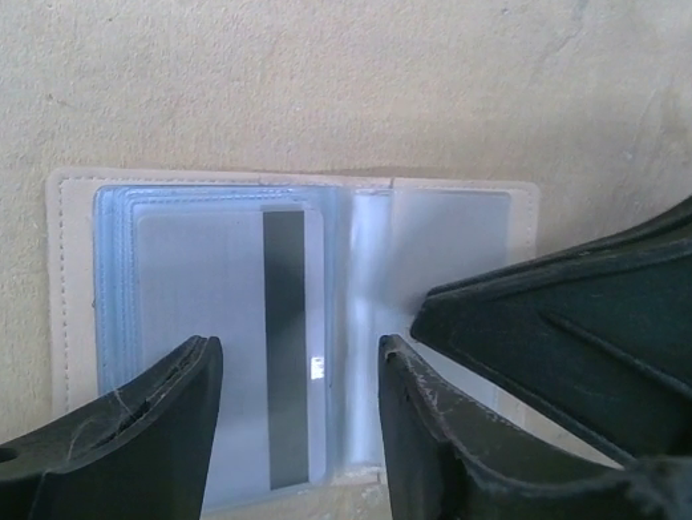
Judging from the image, how far is the card holder located at (72, 287) from the spot at (234, 355) in millimeters?
52 mm

Camera-to-card holder located at (72, 287) range in millimeters?
156 mm

Relative to the camera, is the spot at (234, 355) nearer than the spot at (71, 73)?
No

Work out how far the spot at (502, 185) is from the camera's viewpoint. Give it in millimeters.
210 mm

What's the camera depth reading for the spot at (195, 462) in millimeters?
115 mm

Find the distance between the spot at (145, 133) and the spot at (71, 73). Give it in millimeters.
24 mm

Compute the depth of the spot at (288, 12) in camera coordinates. Give it in millimeters.
171 mm

